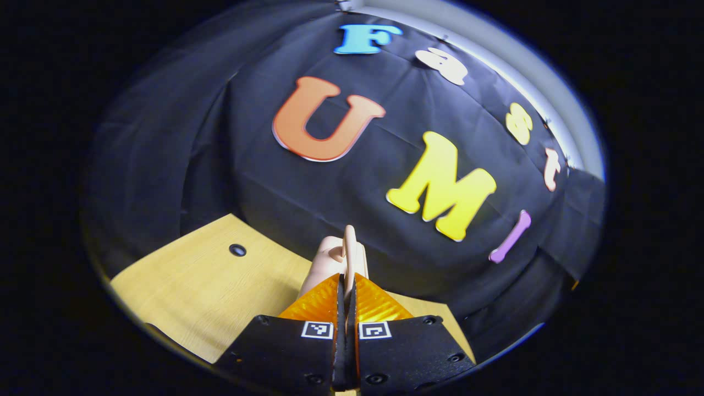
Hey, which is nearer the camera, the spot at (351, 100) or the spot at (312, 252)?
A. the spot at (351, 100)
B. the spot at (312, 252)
A
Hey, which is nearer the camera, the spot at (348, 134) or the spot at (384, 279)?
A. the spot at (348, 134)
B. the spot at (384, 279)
A
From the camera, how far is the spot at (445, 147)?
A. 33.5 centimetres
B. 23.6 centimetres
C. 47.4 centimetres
C
